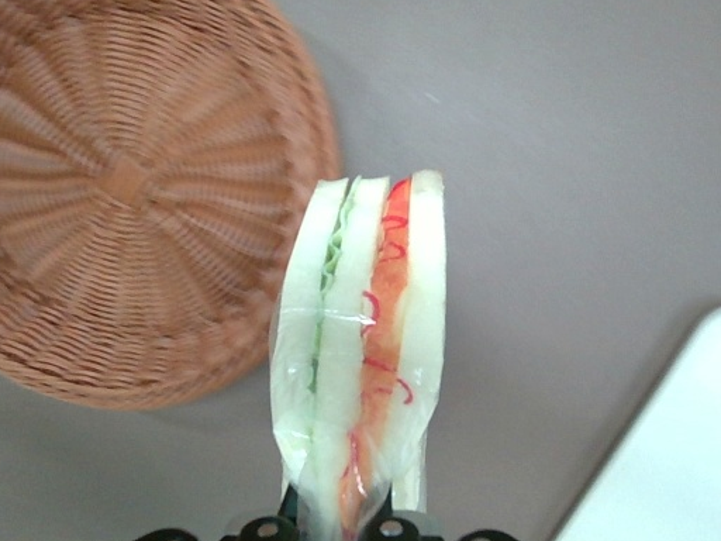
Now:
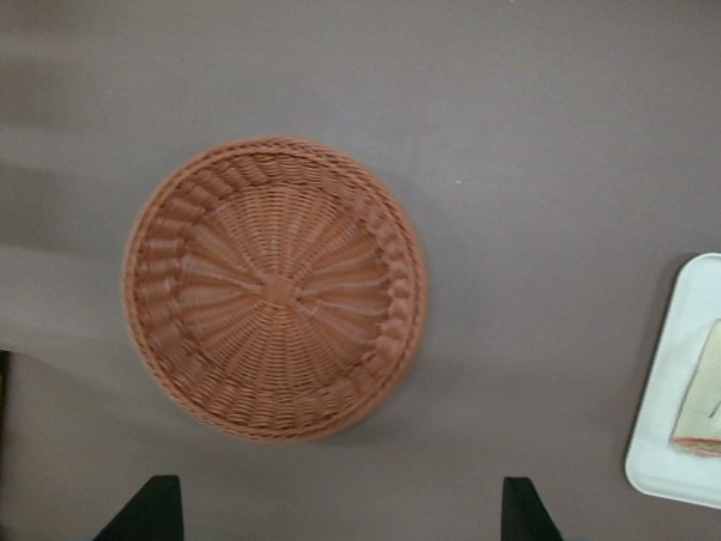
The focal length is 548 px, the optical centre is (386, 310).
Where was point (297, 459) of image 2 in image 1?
[109, 424]
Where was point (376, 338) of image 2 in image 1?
[250, 291]
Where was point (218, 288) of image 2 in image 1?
[42, 152]
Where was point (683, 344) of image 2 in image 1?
[672, 417]
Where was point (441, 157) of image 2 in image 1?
[417, 52]
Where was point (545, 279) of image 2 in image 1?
[514, 276]
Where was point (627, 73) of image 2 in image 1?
out of view
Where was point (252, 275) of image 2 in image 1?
[95, 147]
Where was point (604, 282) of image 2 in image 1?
[594, 303]
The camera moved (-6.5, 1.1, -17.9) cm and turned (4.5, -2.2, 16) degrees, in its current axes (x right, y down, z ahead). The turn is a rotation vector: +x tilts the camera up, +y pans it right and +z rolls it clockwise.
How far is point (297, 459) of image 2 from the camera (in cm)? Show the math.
Same point in image 1: (109, 424)
Lens distortion: small
Without the rotation = (109, 424) rotated by (-4.5, 2.2, -16) degrees = (176, 537)
Parallax in x = 176 - 297 = -121 px
Pixels from centre = 176 - 386 = -210 px
Depth = (focal length * move right - pixels from centre * move ahead) / parallax = (548 * (-6.5) - (-210) * (-17.9)) / (-121) = (-3562 - 3759) / (-121) = -7321 / (-121) = 60.5 cm
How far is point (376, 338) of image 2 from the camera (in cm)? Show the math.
Same point in image 1: (250, 291)
Lens distortion: small
Without the rotation = (250, 291) rotated by (-4.5, 2.2, -16) degrees = (277, 369)
Parallax in x = 277 - 376 = -99 px
Pixels from centre = 277 - 386 = -109 px
Depth = (focal length * move right - pixels from centre * move ahead) / parallax = (548 * (-6.5) - (-109) * (-17.9)) / (-99) = (-3562 - 1951.1) / (-99) = -5513.1 / (-99) = 55.7 cm
